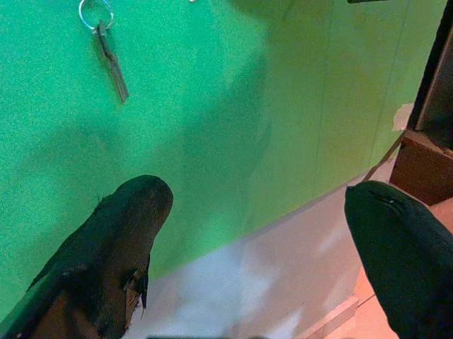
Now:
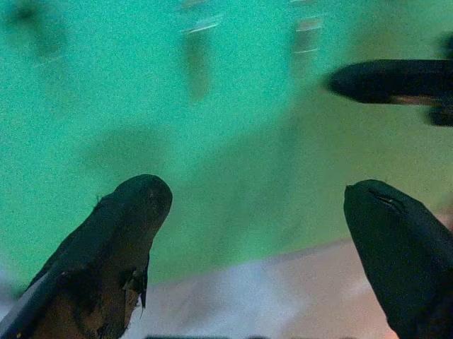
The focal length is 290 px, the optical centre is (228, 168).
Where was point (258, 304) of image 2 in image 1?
[230, 289]
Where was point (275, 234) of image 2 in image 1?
[228, 223]
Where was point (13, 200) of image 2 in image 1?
out of view
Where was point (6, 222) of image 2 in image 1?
out of view
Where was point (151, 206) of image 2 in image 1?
on the gripper
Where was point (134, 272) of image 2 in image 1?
on the gripper
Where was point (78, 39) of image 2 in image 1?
out of view
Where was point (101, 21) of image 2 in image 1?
out of view
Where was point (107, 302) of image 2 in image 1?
on the gripper
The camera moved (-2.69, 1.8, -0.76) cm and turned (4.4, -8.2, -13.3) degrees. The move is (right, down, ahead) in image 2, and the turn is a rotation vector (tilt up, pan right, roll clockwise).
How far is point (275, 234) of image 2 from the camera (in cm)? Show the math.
Match in image 1: (228, 223)
Lens distortion: small
With the camera's turn undone = (228, 223) rotated by (-4.4, 8.2, 13.3) degrees = (254, 250)
Disparity in x = 254 - 275 = -21 px
Pixels from centre = 254 - 228 = 26 px
Depth = (focal length × move right - pixels from centre × move ahead) / disparity = (290 × (-2.69) - 26 × (-0.76)) / (-21) = (-780.1 - (-19.76)) / (-21) = -760.34 / (-21) = 36.2 cm
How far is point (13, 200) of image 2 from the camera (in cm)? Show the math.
Match in image 1: out of view, so can't triangulate
Depth by eye ≈ 25.3 cm
